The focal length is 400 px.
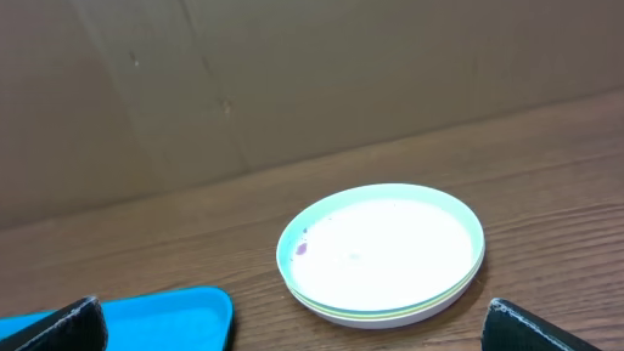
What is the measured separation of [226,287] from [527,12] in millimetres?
517

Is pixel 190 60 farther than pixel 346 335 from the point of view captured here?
Yes

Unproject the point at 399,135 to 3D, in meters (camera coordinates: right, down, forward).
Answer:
(0.136, -0.063, 0.623)

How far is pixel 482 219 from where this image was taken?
402 millimetres

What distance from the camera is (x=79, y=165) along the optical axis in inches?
25.92

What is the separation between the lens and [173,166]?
2.147 feet

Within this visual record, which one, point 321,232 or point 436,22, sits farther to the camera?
point 436,22

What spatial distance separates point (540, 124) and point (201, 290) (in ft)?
1.584

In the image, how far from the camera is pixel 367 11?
536 millimetres

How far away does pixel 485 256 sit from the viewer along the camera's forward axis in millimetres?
354

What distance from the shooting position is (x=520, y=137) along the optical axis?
52.9 centimetres

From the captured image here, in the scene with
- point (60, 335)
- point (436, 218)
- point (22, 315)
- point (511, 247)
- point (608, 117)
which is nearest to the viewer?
point (60, 335)

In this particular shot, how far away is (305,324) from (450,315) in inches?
4.60

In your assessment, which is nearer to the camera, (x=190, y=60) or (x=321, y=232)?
(x=321, y=232)

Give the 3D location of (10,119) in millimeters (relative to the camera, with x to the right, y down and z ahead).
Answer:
(-499, -93, 621)

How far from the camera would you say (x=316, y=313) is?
0.344 m

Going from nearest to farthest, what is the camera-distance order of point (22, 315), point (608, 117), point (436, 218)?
1. point (436, 218)
2. point (22, 315)
3. point (608, 117)

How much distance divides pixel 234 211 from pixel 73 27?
0.353 metres

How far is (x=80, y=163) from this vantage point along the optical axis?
657mm

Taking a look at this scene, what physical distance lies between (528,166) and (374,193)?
18.2 centimetres

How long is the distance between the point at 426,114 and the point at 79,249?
0.561 meters

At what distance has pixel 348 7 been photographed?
21.02 inches

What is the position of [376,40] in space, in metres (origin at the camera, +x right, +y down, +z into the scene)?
(0.089, -0.188, 0.554)
